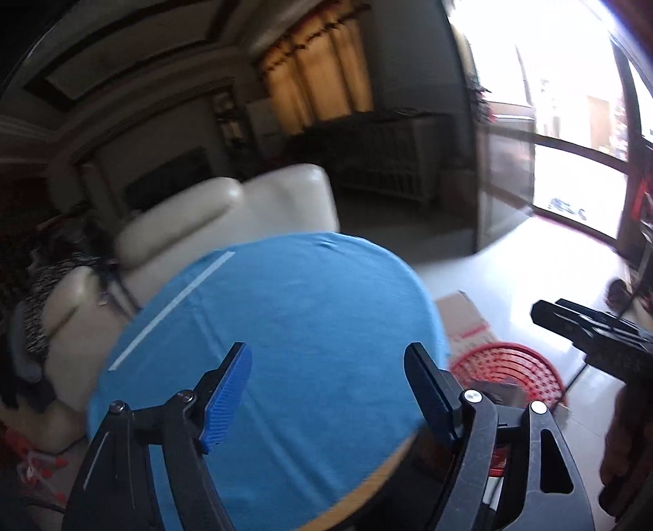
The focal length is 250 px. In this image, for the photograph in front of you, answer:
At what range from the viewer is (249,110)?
11.685ft

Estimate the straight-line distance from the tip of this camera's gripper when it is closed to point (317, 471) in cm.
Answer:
23.2

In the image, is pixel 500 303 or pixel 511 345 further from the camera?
pixel 500 303

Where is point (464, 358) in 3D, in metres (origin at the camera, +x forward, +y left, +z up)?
(0.363, -0.232, -0.131)

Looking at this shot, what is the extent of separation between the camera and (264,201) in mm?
877

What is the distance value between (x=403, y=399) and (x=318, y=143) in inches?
110.31

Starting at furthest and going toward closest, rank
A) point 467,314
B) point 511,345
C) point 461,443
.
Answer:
point 467,314 > point 511,345 > point 461,443

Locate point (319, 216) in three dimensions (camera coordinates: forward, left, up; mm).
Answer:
(1008, 26, 262)

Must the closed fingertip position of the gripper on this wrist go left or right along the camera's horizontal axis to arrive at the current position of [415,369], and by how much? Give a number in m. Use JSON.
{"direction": "right", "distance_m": 0.039}

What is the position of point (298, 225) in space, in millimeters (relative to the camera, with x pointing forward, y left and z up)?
(960, 108, 214)

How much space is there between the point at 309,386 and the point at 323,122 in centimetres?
254.2

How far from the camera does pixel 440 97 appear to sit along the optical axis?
1653mm

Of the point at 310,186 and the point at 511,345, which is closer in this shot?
the point at 511,345

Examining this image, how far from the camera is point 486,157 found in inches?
42.46

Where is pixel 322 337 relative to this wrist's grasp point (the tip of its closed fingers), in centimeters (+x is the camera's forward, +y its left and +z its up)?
(29.9, 0.7, -6.5)

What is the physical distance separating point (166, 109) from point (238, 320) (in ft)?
15.495

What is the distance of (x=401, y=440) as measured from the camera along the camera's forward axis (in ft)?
0.834

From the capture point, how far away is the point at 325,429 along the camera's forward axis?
0.292 metres

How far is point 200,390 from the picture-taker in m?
0.081

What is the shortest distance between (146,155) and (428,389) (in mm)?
4904

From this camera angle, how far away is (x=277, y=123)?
390.3 centimetres

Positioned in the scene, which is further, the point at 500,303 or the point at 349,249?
the point at 500,303

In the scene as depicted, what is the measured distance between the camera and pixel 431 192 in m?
1.830

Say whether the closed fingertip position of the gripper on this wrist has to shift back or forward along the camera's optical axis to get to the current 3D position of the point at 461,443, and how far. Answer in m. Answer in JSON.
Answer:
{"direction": "back", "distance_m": 0.073}

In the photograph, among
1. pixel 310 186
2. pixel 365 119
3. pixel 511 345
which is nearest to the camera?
pixel 511 345

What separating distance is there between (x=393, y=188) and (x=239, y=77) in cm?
393.5

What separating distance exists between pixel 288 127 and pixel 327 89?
4.607ft
